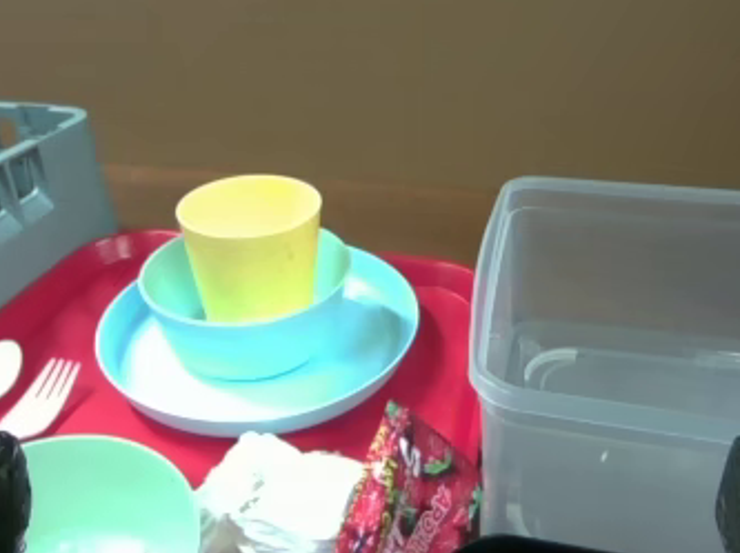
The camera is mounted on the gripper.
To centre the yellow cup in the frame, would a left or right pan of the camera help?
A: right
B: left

B: left

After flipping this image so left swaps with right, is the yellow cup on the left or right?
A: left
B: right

B: right

